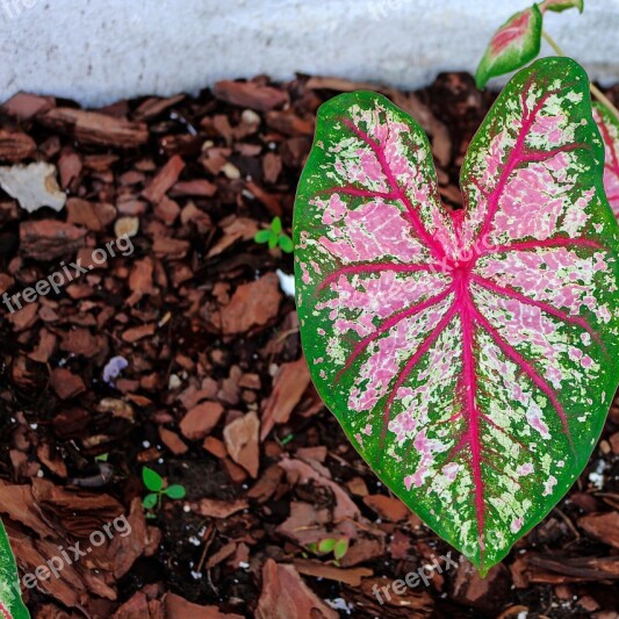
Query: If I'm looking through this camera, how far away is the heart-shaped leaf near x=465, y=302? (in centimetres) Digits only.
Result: 49.0
